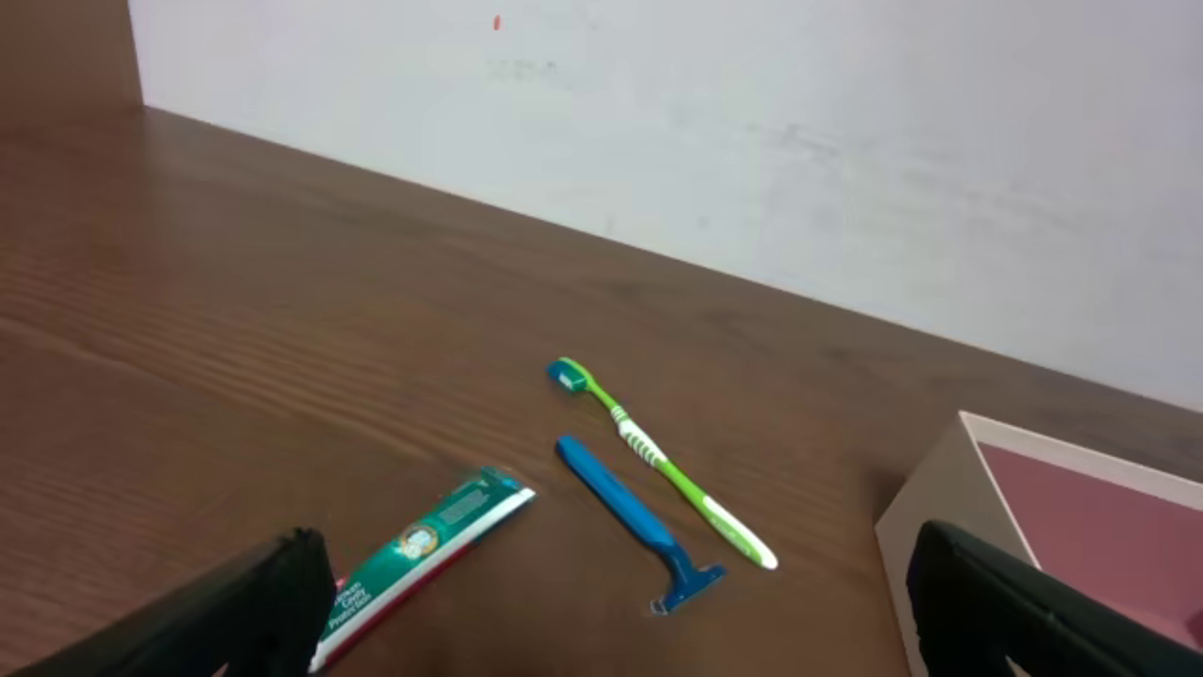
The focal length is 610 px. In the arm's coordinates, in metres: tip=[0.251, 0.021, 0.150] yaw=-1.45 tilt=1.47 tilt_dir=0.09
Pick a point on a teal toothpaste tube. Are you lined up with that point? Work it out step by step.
Teal toothpaste tube: at (485, 499)
Spot straight below the gripper: below the image
Offset right in the image ~ -0.019 m
Offset up in the image ~ 0.146 m
Image right, in the arm's axes = (cos(yaw), sin(yaw)) = (cos(-1.45), sin(-1.45)) = (0.121, -0.993)
Image up, in the arm's axes = (-sin(yaw), cos(yaw)) = (0.993, 0.121)
Move = offset right * image right + offset up * image up = -0.019 * (0.121, -0.993) + 0.146 * (0.993, 0.121) = (0.143, 0.037) m
Target = tip + move = (0.251, 0.021) + (0.143, 0.037) = (0.394, 0.058) m
Distance to move = sqrt(0.143**2 + 0.037**2) = 0.148 m
Lined up (within 0.02 m)? 0.148 >= 0.02, so no
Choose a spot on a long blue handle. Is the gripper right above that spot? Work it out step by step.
Long blue handle: at (587, 467)
Spot straight below the gripper: below the image
Offset right in the image ~ 0.031 m
Offset up in the image ~ 0.181 m
Image right, in the arm's axes = (cos(yaw), sin(yaw)) = (cos(-1.45), sin(-1.45)) = (0.121, -0.993)
Image up, in the arm's axes = (-sin(yaw), cos(yaw)) = (0.993, 0.121)
Move = offset right * image right + offset up * image up = 0.031 * (0.121, -0.993) + 0.181 * (0.993, 0.121) = (0.183, -0.009) m
Target = tip + move = (0.251, 0.021) + (0.183, -0.009) = (0.434, 0.012) m
Distance to move = sqrt(0.183**2 + (-0.009)**2) = 0.183 m
Lined up (within 0.02 m)? 0.183 >= 0.02, so no
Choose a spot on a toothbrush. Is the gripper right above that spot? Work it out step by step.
Toothbrush: at (570, 375)
Spot straight below the gripper: below the image
Offset right in the image ~ 0.017 m
Offset up in the image ~ 0.263 m
Image right, in the arm's axes = (cos(yaw), sin(yaw)) = (cos(-1.45), sin(-1.45)) = (0.121, -0.993)
Image up, in the arm's axes = (-sin(yaw), cos(yaw)) = (0.993, 0.121)
Move = offset right * image right + offset up * image up = 0.017 * (0.121, -0.993) + 0.263 * (0.993, 0.121) = (0.263, 0.015) m
Target = tip + move = (0.251, 0.021) + (0.263, 0.015) = (0.514, 0.036) m
Distance to move = sqrt(0.263**2 + 0.015**2) = 0.263 m
Lined up (within 0.02 m)? 0.263 >= 0.02, so no
